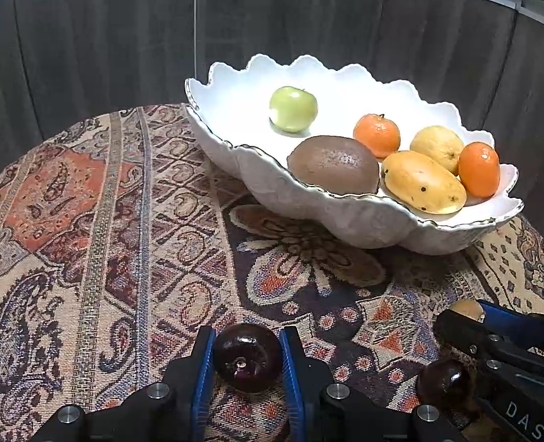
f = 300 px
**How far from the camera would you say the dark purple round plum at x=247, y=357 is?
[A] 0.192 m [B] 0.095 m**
B

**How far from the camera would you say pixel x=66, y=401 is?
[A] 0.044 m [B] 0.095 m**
B

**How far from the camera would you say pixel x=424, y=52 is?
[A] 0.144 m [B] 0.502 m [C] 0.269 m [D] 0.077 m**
B

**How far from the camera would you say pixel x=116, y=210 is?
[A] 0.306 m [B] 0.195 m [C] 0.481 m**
B

